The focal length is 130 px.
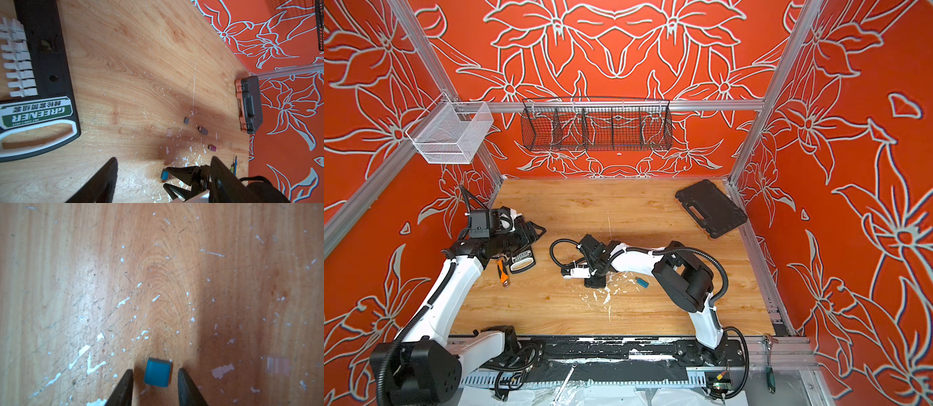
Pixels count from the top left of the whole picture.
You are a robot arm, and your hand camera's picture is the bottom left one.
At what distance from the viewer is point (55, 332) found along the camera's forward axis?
0.317 ft

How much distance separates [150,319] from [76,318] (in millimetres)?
59

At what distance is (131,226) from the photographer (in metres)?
0.102

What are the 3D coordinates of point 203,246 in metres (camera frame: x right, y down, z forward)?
(0.035, -0.045, 0.108)

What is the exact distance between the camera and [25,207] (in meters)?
0.094

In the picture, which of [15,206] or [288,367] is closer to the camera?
[15,206]

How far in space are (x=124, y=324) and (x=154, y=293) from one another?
3.4 cm

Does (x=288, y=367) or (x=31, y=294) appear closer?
(x=31, y=294)

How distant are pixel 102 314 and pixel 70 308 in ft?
0.085

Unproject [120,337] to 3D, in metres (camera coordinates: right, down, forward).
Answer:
(-0.034, 0.024, 0.101)

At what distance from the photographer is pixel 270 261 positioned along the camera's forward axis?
0.374ft

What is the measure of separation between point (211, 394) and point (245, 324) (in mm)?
63

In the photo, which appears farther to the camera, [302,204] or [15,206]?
[302,204]

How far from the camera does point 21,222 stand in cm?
9.4

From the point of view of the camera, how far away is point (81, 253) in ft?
0.323

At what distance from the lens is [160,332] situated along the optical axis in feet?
0.343

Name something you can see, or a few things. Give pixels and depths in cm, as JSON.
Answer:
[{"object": "small blue USB cap", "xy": [157, 373], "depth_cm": 9.8}]

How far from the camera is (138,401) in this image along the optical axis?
0.103m
